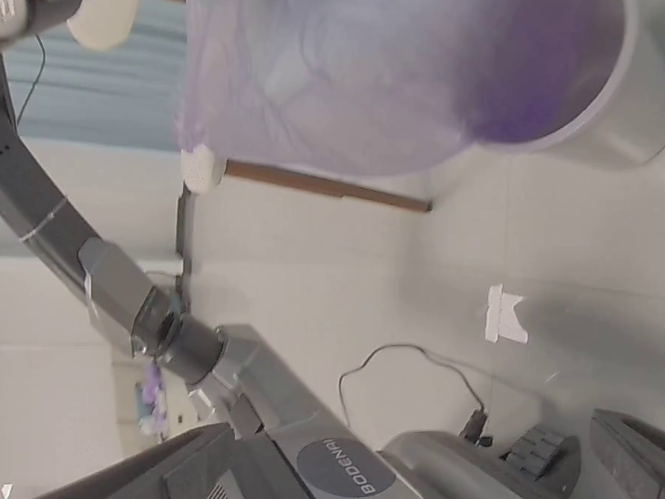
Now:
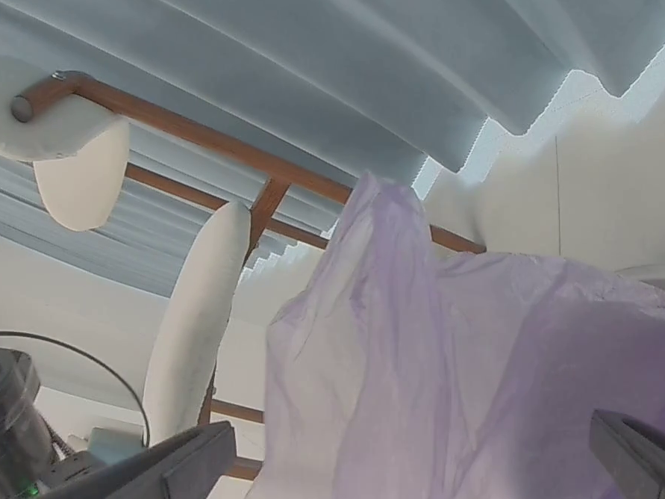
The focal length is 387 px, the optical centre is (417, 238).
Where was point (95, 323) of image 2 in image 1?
[111, 192]
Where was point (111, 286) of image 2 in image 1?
[120, 153]
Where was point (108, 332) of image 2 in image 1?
[125, 197]
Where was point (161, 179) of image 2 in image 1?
out of view
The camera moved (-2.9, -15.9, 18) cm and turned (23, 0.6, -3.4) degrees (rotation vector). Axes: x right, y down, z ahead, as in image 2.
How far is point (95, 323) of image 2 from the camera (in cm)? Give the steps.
Match in image 1: (111, 192)
Lens distortion: too large to triangulate
Depth by eye ~ 311.4 cm
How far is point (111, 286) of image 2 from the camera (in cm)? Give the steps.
Match in image 1: (120, 153)
Lens distortion: too large to triangulate
Depth by eye ~ 318.0 cm
